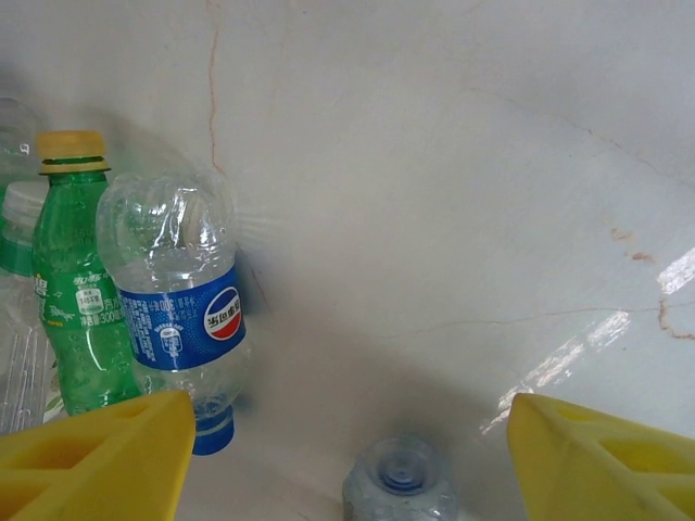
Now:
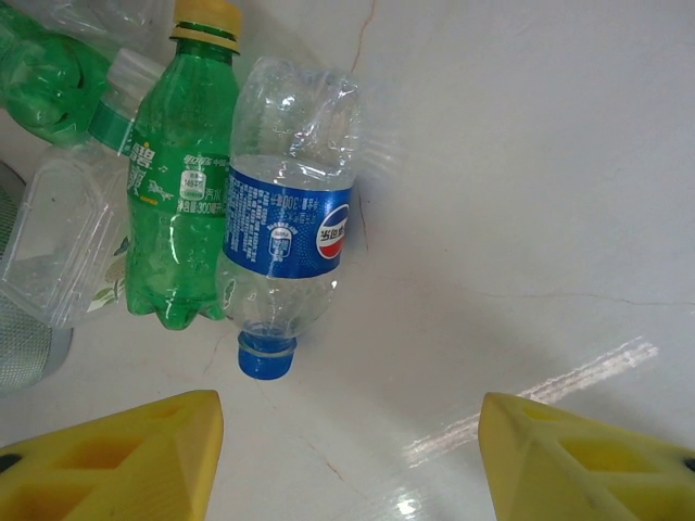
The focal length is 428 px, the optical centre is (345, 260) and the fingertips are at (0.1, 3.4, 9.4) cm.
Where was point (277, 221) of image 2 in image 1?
[161, 323]
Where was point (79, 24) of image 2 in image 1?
out of view
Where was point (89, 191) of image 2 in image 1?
[10, 319]
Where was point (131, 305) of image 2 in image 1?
[72, 413]
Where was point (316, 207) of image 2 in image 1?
[193, 302]
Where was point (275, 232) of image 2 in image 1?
[163, 333]
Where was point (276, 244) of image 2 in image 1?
[167, 343]
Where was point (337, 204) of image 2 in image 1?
[217, 291]
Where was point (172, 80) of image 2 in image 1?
[48, 213]
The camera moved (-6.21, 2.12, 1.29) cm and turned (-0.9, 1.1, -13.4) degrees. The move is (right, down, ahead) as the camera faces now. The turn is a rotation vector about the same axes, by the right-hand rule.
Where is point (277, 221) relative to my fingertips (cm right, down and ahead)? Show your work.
Same point in image 1: (161, 323)
Lens distortion: small
Corrected for the turn = (161, 323) rotated by (0.9, -1.1, 13.4) degrees = (143, 271)
Parallax in x = 143 - 277 = -134 px
Pixels from centre = 143 - 345 = -202 px
Depth = (focal length * move right - pixels from centre * move ahead) / parallax = (428 * (-6.21) - (-202) * 1.29) / (-134) = (-2657.88 - (-260.58)) / (-134) = -2397.3 / (-134) = 17.9 cm
Right of the camera = (x - centre x) * depth / focal length = (277 - 345) * 17.9 / 428 = -2.8 cm
Down from the camera = (y - centre y) * depth / focal length = (221 - 260) * 17.9 / 428 = -1.6 cm
Offset = (right, down, depth) - fingertips = (-2.8, -1.6, 17.9) - (0.1, 3.4, 9.4) = (-2.9, -5.0, 8.5) cm
Is that point where the fingertips would close? no
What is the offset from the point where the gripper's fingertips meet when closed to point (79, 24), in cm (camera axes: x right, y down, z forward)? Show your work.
Same point in image 1: out of view, so can't triangulate
Depth ≈ 21.7 cm
Right of the camera ≈ -13.6 cm
Down from the camera ≈ -12.1 cm
Offset = (right, down, depth) - fingertips = (-13.6, -12.1, 21.7) - (0.1, 3.4, 9.4) = (-13.7, -15.5, 12.3) cm
Is that point where the fingertips would close? no
